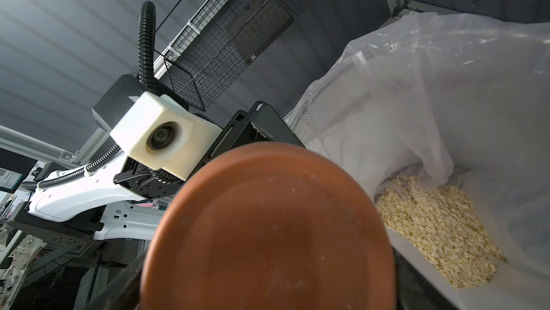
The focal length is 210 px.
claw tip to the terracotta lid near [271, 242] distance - 1.1 in
